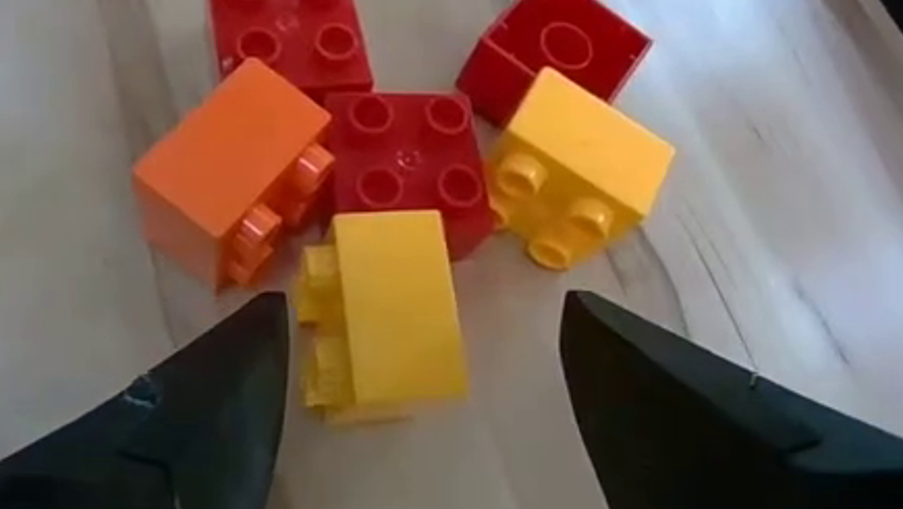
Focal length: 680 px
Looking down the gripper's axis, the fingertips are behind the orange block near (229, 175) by 13 millimetres.
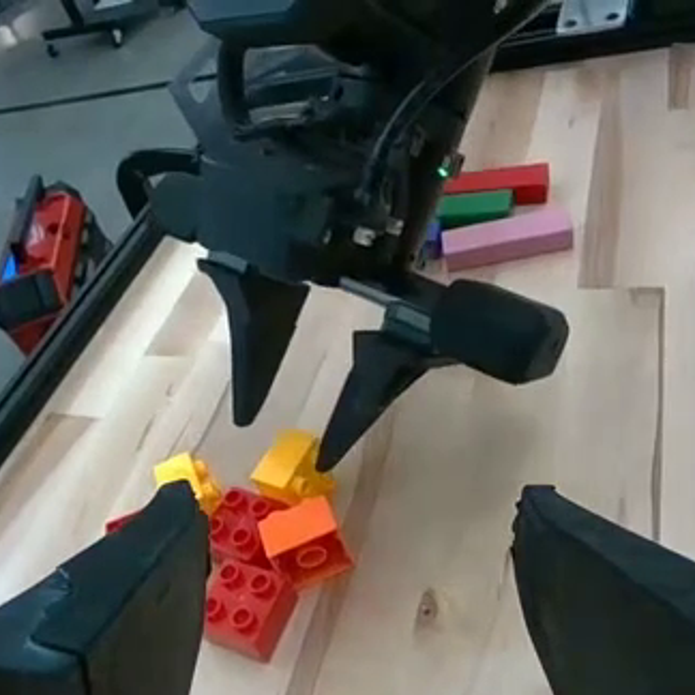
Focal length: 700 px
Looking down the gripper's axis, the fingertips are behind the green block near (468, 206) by 356 millimetres.
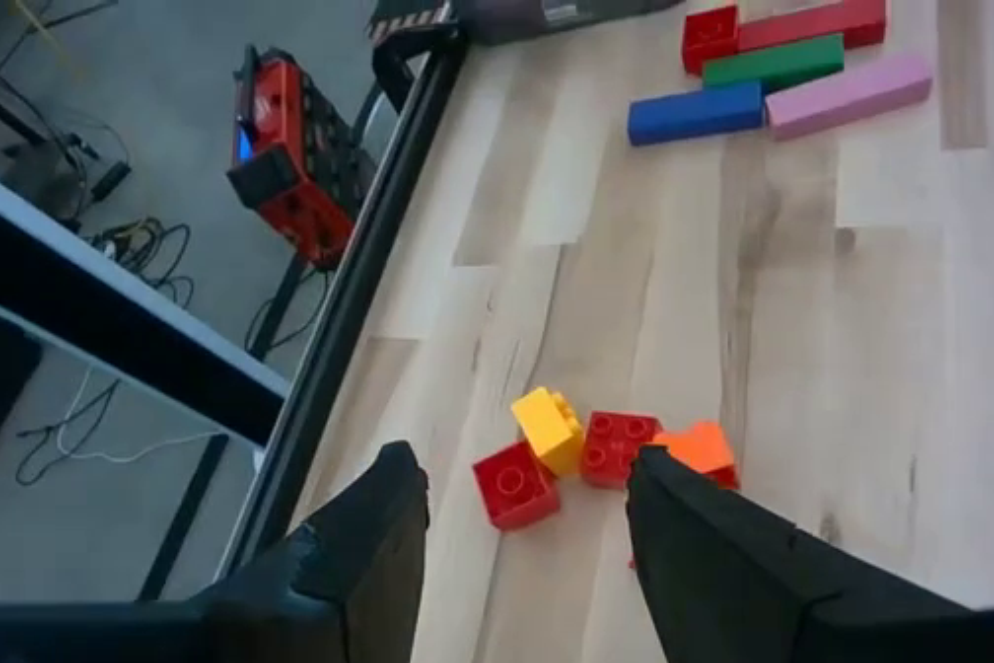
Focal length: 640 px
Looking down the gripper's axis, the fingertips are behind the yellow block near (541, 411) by 180 millimetres.
